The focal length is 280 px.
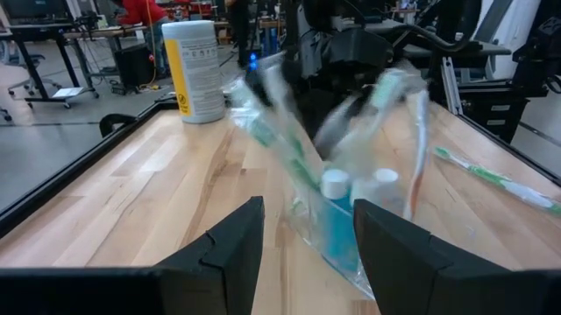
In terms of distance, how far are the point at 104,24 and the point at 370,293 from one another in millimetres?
3979

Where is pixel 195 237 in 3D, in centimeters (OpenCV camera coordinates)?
(-8.7, 7.7, 28.2)

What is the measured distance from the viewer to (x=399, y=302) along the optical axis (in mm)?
73

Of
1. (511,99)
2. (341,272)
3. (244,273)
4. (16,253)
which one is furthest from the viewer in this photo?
(511,99)

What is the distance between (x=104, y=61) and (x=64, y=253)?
4.153 metres

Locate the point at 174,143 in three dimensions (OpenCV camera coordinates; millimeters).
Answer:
(-169, -28, 443)

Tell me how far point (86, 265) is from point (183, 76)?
0.353 meters

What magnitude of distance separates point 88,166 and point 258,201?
1.370ft

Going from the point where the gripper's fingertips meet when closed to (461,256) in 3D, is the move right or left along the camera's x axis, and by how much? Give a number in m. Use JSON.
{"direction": "right", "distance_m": 0.030}

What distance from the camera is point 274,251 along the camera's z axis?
26.1 centimetres

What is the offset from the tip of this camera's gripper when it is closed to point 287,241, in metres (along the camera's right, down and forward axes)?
(-0.005, 0.058, 0.161)

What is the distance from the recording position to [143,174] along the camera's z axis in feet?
1.243

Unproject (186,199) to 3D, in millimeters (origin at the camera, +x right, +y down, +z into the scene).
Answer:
(-113, 45, 331)

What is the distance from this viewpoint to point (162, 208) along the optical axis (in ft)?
1.050

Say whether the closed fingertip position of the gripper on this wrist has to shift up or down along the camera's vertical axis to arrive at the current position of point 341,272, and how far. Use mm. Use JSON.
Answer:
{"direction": "down", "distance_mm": 75}

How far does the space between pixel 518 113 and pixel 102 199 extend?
1.031 m

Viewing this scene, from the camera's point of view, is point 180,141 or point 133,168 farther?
point 180,141

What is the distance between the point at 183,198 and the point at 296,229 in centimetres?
14.2

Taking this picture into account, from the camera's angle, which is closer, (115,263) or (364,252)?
(364,252)

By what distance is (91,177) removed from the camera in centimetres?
38.2

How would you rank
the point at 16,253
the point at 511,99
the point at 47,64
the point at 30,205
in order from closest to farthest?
the point at 16,253 < the point at 30,205 < the point at 511,99 < the point at 47,64

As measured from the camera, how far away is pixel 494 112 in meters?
0.808

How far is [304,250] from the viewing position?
260 mm

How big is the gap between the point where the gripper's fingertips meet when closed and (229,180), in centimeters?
25.6

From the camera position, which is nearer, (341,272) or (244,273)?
(244,273)

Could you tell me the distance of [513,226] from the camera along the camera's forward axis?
26.3cm

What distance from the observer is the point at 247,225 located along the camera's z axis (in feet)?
0.265
